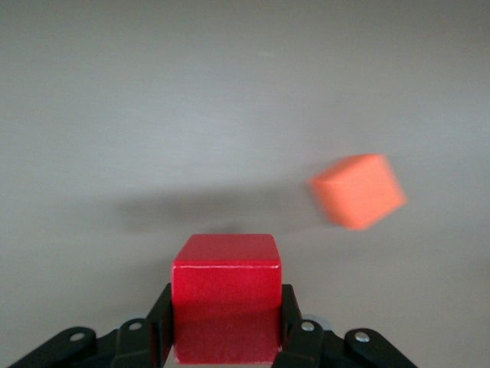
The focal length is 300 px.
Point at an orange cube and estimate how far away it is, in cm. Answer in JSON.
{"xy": [357, 192], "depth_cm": 24.7}
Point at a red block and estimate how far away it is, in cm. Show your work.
Position in the image: (227, 281)
Edge pixels: (172, 299), (281, 299)
Size in the image = 281 - 172 = 109 px
Real size ≈ 5.0 cm
Distance from the camera = focal length * real size / size in the image = 300 * 5.0 / 109 = 13.8 cm
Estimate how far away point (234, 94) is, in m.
0.275
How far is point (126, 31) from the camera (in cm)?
25.8
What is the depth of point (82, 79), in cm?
25.5
